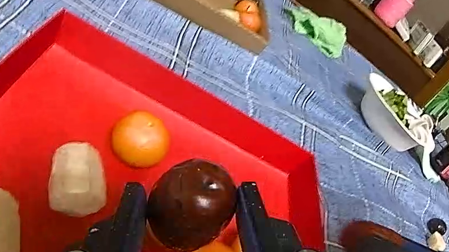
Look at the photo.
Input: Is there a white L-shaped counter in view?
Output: no
